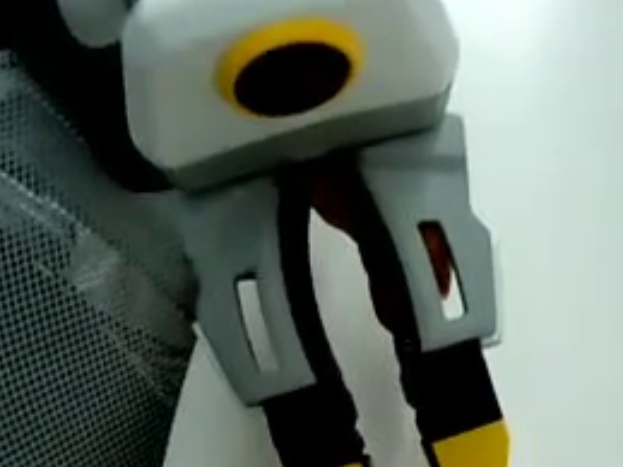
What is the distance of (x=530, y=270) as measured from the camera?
247 millimetres

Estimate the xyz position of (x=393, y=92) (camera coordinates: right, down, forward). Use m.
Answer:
(0.016, -0.030, 0.102)

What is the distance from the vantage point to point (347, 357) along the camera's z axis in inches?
9.27

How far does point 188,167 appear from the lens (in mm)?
113

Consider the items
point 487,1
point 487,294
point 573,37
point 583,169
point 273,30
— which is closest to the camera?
point 273,30

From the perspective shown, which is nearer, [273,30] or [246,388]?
[273,30]

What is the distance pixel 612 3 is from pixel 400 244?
1.560ft

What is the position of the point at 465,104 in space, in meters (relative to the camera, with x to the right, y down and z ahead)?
(0.103, -0.092, 0.335)

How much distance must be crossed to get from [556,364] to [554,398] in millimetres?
18

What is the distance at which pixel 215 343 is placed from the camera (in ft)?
0.432

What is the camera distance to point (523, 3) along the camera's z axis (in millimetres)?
424

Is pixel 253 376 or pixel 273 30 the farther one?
pixel 253 376

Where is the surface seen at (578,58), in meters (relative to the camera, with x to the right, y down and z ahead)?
(0.209, -0.153, 0.361)

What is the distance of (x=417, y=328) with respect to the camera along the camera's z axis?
0.126 m

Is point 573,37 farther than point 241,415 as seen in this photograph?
Yes

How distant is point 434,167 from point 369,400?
132 millimetres

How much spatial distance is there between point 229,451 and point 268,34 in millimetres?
190

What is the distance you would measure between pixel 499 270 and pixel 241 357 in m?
0.168

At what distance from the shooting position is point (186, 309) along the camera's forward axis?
0.938ft

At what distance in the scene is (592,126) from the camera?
30.8cm

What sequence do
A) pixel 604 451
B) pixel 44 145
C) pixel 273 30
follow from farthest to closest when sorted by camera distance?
pixel 44 145 > pixel 604 451 > pixel 273 30

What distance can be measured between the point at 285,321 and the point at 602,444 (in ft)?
0.534

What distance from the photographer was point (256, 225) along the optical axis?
0.433 ft
